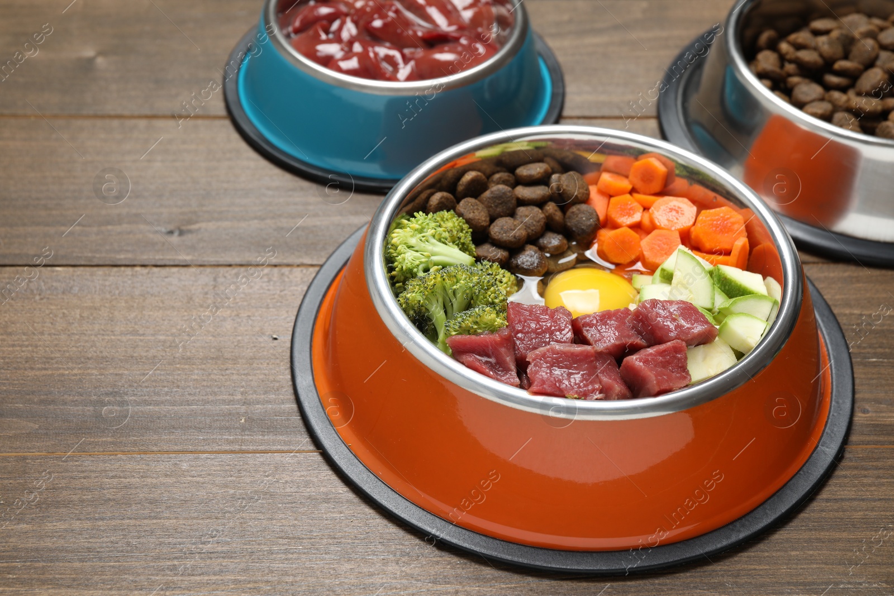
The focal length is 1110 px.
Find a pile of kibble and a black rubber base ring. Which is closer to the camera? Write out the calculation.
Pile of kibble: pixel (519, 207), depth ≈ 48.5 cm
Black rubber base ring: pixel (542, 554), depth ≈ 40.3 cm
Comparison: 40.3 < 48.5
Closer to the camera: black rubber base ring
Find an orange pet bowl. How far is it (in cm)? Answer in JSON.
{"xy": [565, 443], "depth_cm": 38.5}
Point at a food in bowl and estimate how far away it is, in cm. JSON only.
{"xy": [591, 270], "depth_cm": 47.4}
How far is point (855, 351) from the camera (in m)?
0.474
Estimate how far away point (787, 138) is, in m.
0.498
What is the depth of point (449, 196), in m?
0.470
